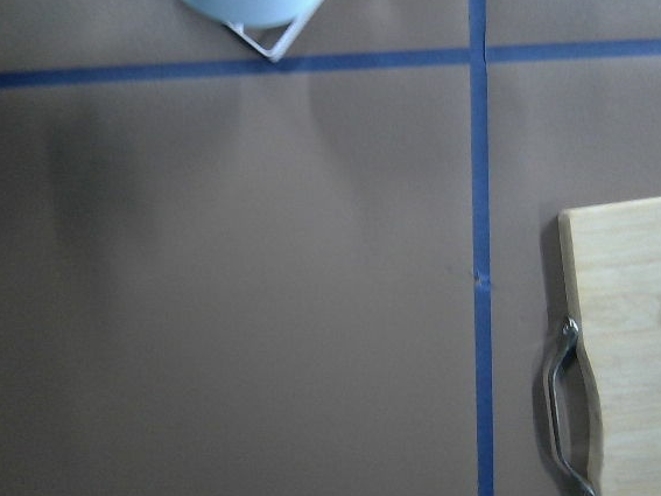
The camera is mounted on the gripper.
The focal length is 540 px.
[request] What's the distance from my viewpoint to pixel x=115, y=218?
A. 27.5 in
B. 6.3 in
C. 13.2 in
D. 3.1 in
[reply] C. 13.2 in
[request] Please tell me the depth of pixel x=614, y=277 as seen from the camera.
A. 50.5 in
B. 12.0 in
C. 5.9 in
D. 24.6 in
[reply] B. 12.0 in
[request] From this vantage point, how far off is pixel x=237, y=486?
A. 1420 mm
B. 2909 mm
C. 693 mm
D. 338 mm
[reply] D. 338 mm
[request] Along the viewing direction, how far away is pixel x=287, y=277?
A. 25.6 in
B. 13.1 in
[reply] B. 13.1 in
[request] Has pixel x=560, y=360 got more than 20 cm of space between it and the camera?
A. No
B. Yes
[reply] B. Yes
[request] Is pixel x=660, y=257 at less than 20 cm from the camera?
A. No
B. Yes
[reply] A. No
